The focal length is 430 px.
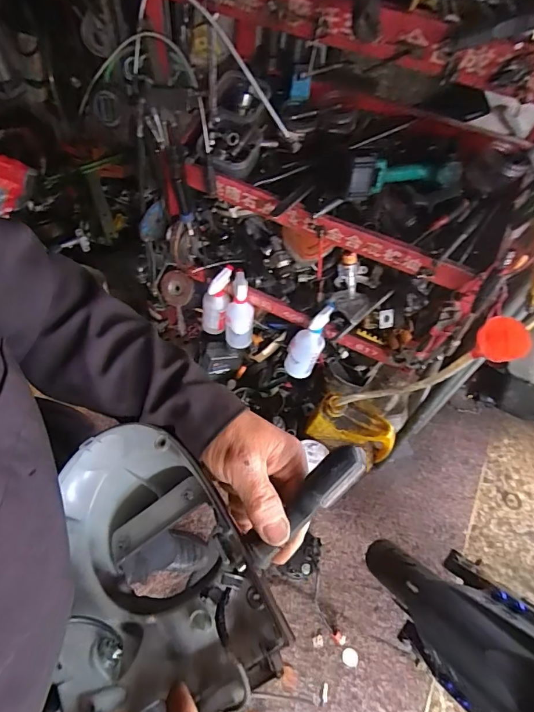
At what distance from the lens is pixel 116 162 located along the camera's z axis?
1376mm

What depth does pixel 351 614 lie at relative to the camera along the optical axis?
1.21m

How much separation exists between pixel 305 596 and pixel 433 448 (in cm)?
60.3

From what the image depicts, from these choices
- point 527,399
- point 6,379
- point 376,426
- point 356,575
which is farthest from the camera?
point 527,399

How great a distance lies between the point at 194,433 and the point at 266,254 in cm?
85.3

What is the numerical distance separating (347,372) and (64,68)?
120.3 cm

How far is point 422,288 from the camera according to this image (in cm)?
112.6

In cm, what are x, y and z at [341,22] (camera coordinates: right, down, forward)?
(9.0, -42.0, 52.9)

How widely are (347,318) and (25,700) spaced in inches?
37.35

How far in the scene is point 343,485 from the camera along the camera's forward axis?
0.30 m

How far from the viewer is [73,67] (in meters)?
1.11

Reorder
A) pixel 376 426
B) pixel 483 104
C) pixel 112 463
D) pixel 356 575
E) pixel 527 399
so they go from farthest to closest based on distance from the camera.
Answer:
pixel 527 399 > pixel 356 575 > pixel 376 426 > pixel 483 104 > pixel 112 463

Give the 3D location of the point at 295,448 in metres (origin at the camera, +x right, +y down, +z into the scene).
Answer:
(0.019, 0.067, 0.325)

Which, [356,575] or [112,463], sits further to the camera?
[356,575]

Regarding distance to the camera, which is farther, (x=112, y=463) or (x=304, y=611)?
(x=304, y=611)

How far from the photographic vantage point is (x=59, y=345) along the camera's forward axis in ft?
1.05

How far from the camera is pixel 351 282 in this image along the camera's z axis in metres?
1.07

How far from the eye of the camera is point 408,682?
116.4 centimetres

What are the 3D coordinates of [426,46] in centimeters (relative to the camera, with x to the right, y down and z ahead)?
(19.1, -37.9, 52.6)

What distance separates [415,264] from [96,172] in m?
1.16

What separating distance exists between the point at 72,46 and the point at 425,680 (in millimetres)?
1896

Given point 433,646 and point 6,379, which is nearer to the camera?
point 6,379

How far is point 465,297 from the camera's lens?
0.81 m
